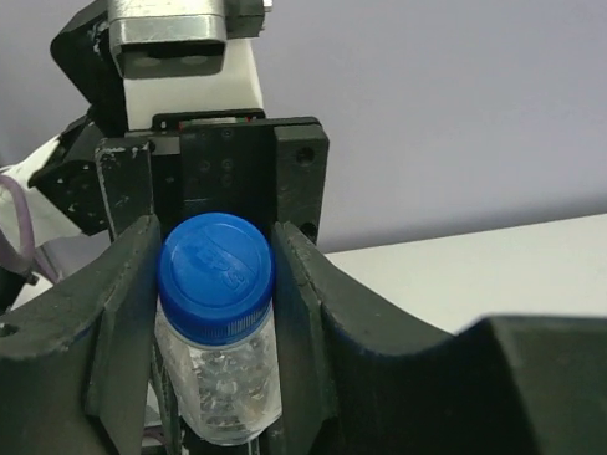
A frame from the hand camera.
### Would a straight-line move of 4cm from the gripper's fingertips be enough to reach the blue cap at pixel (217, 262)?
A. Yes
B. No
A.

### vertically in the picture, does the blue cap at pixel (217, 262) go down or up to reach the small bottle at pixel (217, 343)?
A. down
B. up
A.

